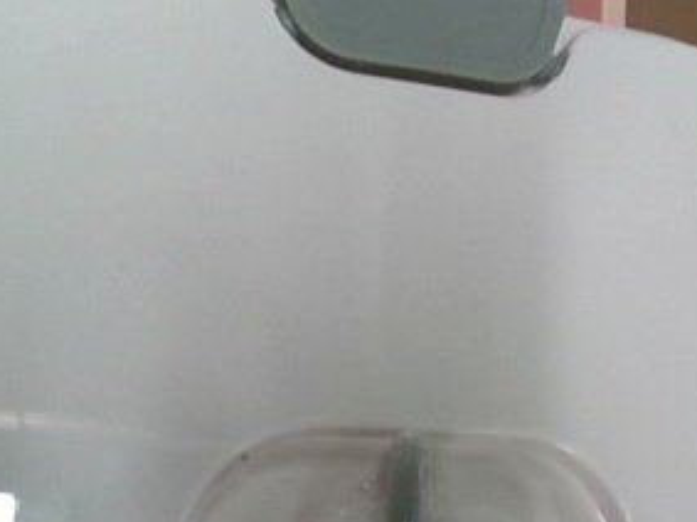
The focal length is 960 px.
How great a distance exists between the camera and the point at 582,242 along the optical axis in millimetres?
219

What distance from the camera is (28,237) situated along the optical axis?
7.89 inches

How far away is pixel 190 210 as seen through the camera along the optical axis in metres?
0.21

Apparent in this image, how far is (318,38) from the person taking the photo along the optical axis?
0.22 meters

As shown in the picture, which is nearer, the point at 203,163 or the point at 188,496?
the point at 188,496

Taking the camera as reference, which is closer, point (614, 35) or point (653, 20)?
point (614, 35)

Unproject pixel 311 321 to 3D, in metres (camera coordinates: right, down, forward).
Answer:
(-0.008, 0.013, 0.208)

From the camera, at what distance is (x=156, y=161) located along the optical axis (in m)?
0.21

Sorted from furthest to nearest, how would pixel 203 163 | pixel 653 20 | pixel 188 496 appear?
pixel 653 20 → pixel 203 163 → pixel 188 496

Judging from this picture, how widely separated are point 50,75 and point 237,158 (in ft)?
0.13

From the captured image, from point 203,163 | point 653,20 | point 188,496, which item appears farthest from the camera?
point 653,20

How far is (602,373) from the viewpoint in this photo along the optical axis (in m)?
0.21

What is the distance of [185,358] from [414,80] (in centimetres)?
8.1

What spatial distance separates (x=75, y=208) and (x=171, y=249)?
20mm

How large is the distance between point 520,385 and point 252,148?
0.256ft

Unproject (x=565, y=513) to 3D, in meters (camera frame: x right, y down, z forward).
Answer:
(0.048, 0.055, 0.202)

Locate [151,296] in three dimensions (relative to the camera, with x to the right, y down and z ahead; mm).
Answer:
(-40, 8, 203)

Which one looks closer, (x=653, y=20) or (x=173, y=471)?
(x=173, y=471)

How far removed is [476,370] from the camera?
21.0 cm

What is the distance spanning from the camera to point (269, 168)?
0.22 metres

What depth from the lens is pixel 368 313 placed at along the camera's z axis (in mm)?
210

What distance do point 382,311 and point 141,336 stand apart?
0.167 ft
